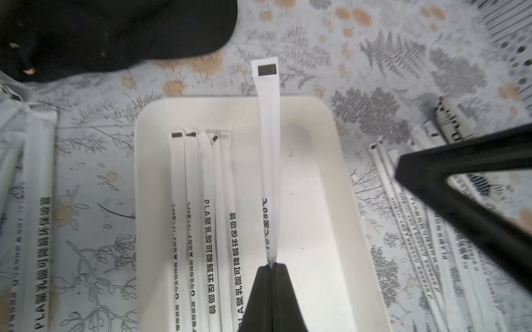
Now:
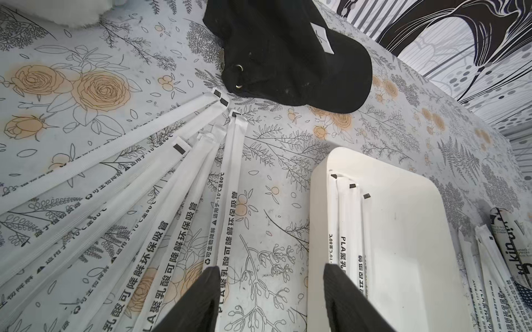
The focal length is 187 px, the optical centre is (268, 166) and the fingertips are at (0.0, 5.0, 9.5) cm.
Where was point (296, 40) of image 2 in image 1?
out of view
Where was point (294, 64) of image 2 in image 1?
[84, 15]
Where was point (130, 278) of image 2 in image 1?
out of view
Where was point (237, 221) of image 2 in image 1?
[61, 227]
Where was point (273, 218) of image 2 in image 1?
[113, 208]
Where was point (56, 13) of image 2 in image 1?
out of view
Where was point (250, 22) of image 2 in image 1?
out of view
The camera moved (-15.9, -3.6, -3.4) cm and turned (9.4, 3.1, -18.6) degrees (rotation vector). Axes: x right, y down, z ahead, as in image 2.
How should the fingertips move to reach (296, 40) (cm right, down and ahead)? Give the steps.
In image 1: out of view, so can't triangulate
Depth: about 18.9 cm
Right of the camera: about 2.8 cm
Down from the camera: about -12.0 cm
Offset = (right, down, depth) - fingertips = (2.8, -12.0, 18.9) - (0.0, 5.0, 9.5) = (2.8, -17.0, 9.4) cm
Between the fingers? no
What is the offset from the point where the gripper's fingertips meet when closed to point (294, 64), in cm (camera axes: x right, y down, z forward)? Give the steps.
In image 1: (84, 15)
Lens distortion: small
With the camera's turn undone = (84, 15) rotated by (-9.4, -3.1, 18.6) degrees = (139, 9)
Disparity in x = 139 - 294 = -155 px
Pixels from centre = 139 - 268 = -129 px
Depth = (focal length * move right - pixels from centre * move ahead) / disparity = (187 * (-15.9) - (-129) * (-3.4)) / (-155) = (-2973.3 - 438.6) / (-155) = -3411.9 / (-155) = 22.0 cm
Right of the camera: about 3.0 cm
Down from the camera: about -11.3 cm
Offset = (right, down, depth) - fingertips = (3.0, -11.3, 22.0) - (0.0, 5.0, 9.5) = (3.0, -16.3, 12.5) cm
Between the fingers? no
